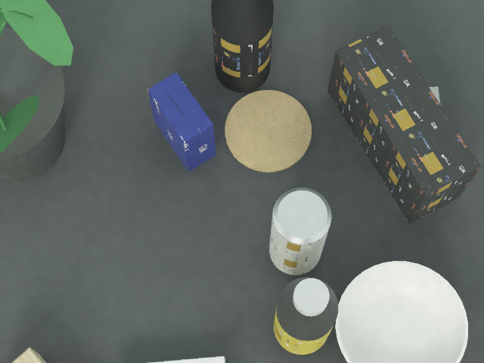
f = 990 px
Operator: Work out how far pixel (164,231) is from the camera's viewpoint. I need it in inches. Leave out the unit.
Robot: 40.2
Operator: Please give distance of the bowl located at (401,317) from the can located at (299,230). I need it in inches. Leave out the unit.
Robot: 7.0
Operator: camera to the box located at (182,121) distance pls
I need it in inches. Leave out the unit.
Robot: 37.9
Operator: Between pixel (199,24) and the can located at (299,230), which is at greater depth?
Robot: pixel (199,24)
